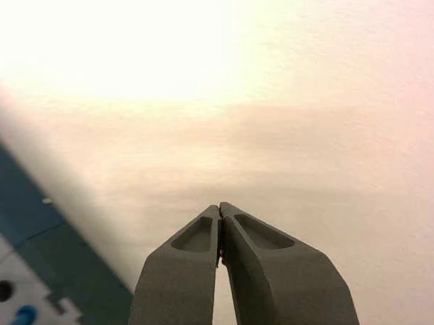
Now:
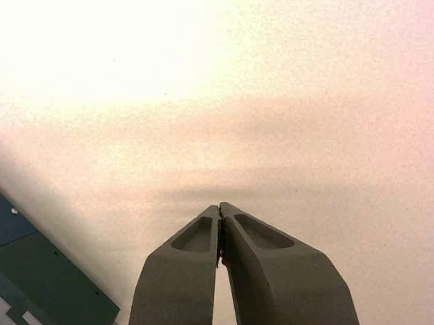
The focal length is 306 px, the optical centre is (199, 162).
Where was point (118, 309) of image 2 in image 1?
hidden
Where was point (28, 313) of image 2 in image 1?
[67, 299]
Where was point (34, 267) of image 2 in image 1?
[68, 256]
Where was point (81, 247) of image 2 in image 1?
[106, 240]
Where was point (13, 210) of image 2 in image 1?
[44, 200]
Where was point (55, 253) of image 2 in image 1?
[83, 245]
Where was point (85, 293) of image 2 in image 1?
[111, 285]
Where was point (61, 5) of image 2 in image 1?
[106, 6]
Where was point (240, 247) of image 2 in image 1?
on the gripper
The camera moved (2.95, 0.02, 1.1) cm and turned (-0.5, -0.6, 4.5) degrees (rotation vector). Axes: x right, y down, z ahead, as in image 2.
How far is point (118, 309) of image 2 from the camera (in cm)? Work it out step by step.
In image 1: hidden, so can't triangulate
Estimated depth: about 26.4 cm
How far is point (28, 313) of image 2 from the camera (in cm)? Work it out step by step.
In image 1: (67, 299)
Lens distortion: small
Without the rotation = (67, 299) rotated by (0.5, 0.6, -4.5) degrees = (82, 305)
Disparity in x = 82 - 28 = 54 px
Pixels from centre = 82 - 199 = -117 px
Depth = (focal length * move right - pixels from centre * move ahead) / disparity = (306 * 2.95 - (-117) * 1.1) / 54 = (902.7 - (-128.7)) / 54 = 1031.4 / 54 = 19.1 cm
